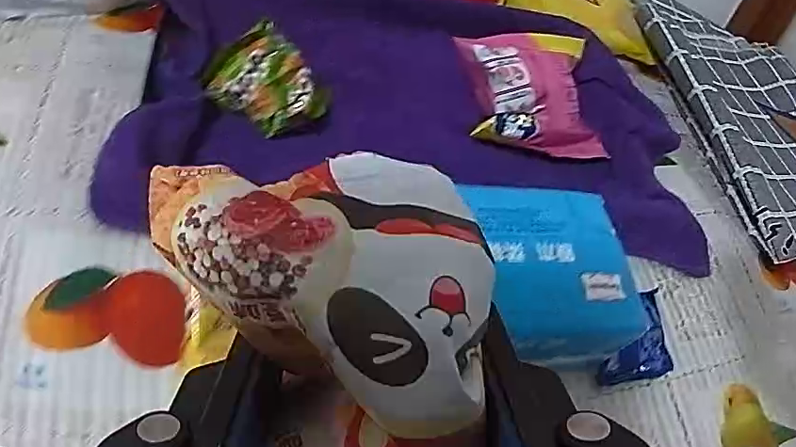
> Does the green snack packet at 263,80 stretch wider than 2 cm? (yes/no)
Yes.
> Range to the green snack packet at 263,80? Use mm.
325 mm.
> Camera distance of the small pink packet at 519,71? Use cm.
36.4 cm.
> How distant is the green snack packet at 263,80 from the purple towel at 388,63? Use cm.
12.9 cm.
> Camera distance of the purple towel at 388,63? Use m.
0.426 m.
